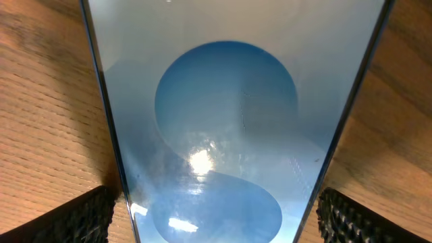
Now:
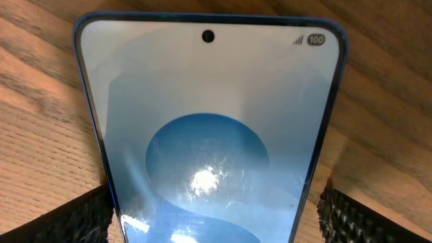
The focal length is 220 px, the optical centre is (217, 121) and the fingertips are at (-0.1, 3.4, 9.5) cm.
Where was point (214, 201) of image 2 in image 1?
[230, 154]
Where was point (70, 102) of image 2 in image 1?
[56, 32]
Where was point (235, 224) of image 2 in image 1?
[251, 182]
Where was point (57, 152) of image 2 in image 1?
[43, 99]
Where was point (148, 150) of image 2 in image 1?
[157, 92]
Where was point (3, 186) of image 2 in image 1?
out of view
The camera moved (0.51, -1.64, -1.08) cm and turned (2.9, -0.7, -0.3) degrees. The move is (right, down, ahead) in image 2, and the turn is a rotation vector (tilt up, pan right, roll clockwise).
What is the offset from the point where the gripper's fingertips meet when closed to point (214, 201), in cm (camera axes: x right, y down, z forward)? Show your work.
In image 1: (230, 154)
Lens distortion: small
With the camera's turn undone = (230, 154) rotated by (-2.9, 0.7, 0.3) degrees = (233, 166)
Parallax in y = 166 - 201 = -35 px
Pixels from centre = 166 - 121 = 45 px
Depth = (focal length × move down - pixels from centre × move ahead) / parallax = (220 × (-1.64) - 45 × (-1.08)) / (-35) = (-360.8 - (-48.6)) / (-35) = -312.2 / (-35) = 8.9 cm
Right of the camera = (x - centre x) × depth / focal length = (214 - 217) × 8.9 / 220 = -0.1 cm
Down from the camera = (y - centre y) × depth / focal length = (201 - 121) × 8.9 / 220 = 3.2 cm
Offset = (right, down, depth) - fingertips = (-0.1, 3.2, 8.9) - (-0.1, 3.4, 9.5) = (0.0, -0.2, -0.6) cm
Is that point where the fingertips would close? yes
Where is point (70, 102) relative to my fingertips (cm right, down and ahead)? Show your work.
In image 1: (56, 32)
Lens distortion: small
With the camera's turn undone = (56, 32) rotated by (-2.9, 0.7, 0.3) degrees = (63, 45)
Parallax in y = 45 - 102 = -57 px
Pixels from centre = 45 - 121 = -76 px
Depth = (focal length × move down - pixels from centre × move ahead) / parallax = (220 × (-1.64) - (-76) × (-1.08)) / (-57) = (-360.8 - 82.08) / (-57) = -442.88 / (-57) = 7.8 cm
Right of the camera = (x - centre x) × depth / focal length = (70 - 217) × 7.8 / 220 = -5.2 cm
Down from the camera = (y - centre y) × depth / focal length = (102 - 121) × 7.8 / 220 = -0.7 cm
Offset = (right, down, depth) - fingertips = (-5.2, -0.7, 7.8) - (-0.1, 3.4, 9.5) = (-5.1, -4.1, -1.7) cm
Is that point where the fingertips would close? no
